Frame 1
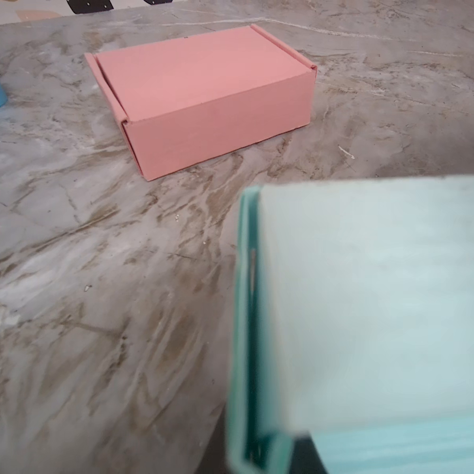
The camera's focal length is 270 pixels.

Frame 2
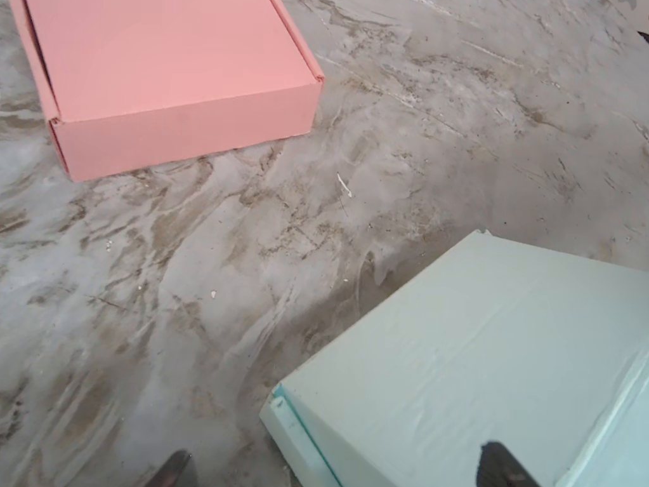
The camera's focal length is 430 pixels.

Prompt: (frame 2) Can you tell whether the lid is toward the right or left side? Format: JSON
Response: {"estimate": "right"}

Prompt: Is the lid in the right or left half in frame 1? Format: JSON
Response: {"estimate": "left"}

